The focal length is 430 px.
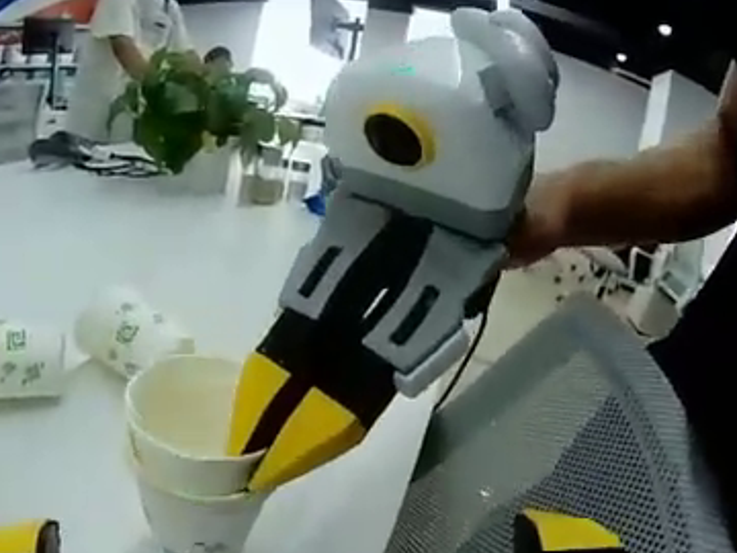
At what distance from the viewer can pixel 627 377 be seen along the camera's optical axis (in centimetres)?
22.9

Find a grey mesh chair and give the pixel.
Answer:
(502, 506)

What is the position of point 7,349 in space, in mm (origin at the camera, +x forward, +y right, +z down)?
(219, -247, 46)

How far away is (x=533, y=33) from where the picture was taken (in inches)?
5.15

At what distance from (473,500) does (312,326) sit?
223 millimetres

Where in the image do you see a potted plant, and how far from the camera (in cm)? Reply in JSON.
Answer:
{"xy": [195, 107], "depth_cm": 70.8}

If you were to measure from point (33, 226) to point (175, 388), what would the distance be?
0.578m

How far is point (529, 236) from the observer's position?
209 mm

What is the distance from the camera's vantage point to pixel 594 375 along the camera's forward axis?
26.7 centimetres

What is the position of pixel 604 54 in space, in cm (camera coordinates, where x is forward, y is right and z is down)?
(451.5, 322.3, -291.2)

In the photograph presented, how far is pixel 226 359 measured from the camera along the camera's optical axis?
0.192 metres

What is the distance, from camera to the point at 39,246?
475 mm

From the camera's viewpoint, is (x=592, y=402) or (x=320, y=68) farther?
(x=320, y=68)

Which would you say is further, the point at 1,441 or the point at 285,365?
the point at 1,441

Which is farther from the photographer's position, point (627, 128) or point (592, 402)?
point (627, 128)

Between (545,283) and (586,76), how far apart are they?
3.213 m

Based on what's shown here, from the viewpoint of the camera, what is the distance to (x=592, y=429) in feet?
0.793

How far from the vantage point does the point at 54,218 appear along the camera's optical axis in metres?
0.581

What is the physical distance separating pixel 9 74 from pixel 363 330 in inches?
224.24
